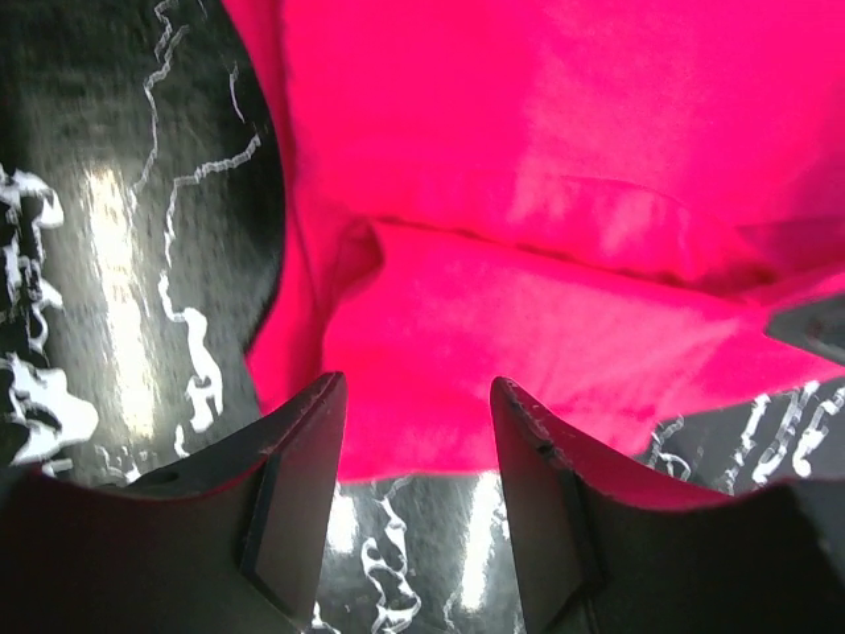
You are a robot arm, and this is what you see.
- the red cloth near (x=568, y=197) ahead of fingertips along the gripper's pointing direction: 100 mm
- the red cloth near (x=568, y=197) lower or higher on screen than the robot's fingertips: higher
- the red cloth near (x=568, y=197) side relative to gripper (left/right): right
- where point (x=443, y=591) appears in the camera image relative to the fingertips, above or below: below
